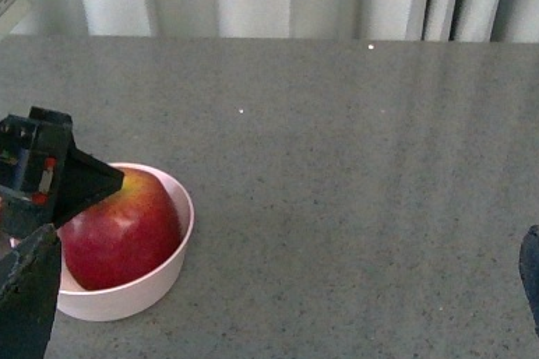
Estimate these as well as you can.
Roughly how long would you say the apple is? Answer: 0.080 metres
Tell me the width of the apple in the real world. Answer: 0.057 metres
What distance separates the apple at (x=124, y=235) from the bowl at (x=119, y=302)? Answer: 0.043 metres
